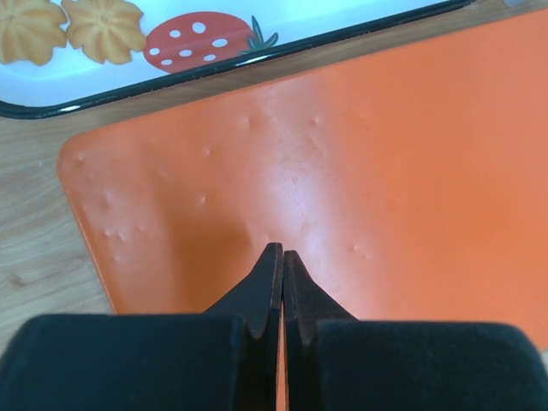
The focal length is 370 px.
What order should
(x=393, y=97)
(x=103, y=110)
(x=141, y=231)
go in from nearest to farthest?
(x=141, y=231) < (x=393, y=97) < (x=103, y=110)

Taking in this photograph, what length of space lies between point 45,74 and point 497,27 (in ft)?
0.849

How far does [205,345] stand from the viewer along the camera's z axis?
32 millimetres

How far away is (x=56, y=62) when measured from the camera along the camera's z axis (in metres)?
0.211

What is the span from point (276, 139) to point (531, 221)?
16.7 centimetres

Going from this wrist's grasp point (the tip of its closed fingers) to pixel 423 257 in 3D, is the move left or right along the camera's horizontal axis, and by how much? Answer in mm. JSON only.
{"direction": "right", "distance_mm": 81}

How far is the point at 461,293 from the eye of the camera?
0.696 ft

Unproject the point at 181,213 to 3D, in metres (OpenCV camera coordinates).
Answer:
(-0.043, 0.004, 0.174)

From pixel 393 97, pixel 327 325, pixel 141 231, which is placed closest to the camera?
pixel 327 325

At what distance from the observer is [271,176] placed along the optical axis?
0.184 m

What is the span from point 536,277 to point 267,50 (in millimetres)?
220

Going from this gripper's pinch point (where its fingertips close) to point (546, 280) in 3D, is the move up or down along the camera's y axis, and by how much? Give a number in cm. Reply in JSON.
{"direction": "down", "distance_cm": 2.7}

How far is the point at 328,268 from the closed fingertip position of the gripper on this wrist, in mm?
53

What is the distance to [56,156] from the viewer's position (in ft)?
0.710

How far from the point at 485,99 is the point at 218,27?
16.6 cm

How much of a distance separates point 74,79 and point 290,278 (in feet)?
0.609

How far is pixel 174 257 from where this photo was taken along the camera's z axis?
0.174 meters

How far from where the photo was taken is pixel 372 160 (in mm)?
197

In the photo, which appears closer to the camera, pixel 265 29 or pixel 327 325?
pixel 327 325

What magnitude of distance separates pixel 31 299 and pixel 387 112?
230 millimetres

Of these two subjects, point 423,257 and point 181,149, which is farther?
point 423,257

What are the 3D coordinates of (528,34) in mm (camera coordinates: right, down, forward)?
(150, -101, 213)

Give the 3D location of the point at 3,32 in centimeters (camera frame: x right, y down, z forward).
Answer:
(-14.7, -9.4, 20.4)

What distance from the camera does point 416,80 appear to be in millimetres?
201

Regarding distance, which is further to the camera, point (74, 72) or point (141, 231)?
point (74, 72)

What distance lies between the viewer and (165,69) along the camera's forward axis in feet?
0.734

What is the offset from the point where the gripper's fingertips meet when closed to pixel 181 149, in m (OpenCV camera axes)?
(-0.046, -0.046, 0.023)
